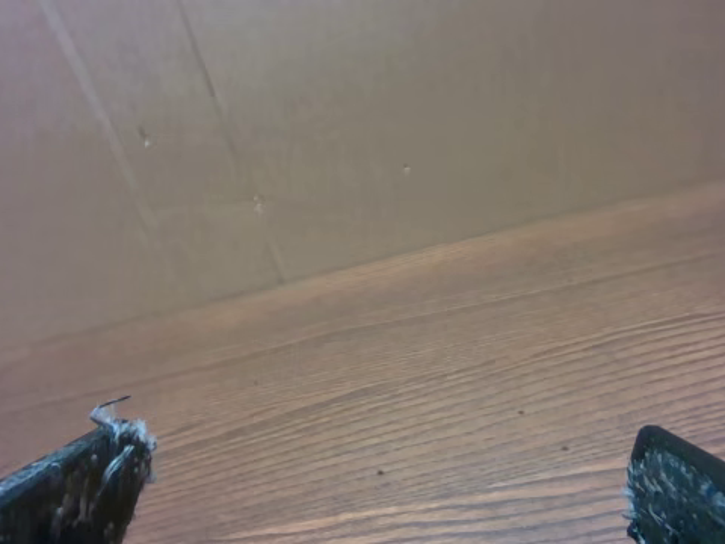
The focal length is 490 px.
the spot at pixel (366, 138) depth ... 58.3 centimetres.
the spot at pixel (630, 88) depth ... 54.1 centimetres.
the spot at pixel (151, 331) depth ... 65.2 centimetres.
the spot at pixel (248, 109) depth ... 57.8 centimetres.
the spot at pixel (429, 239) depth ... 62.8 centimetres.
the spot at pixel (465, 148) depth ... 58.0 centimetres.
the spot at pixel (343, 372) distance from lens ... 44.3 centimetres.
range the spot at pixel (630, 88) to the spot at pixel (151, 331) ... 65.8 centimetres.
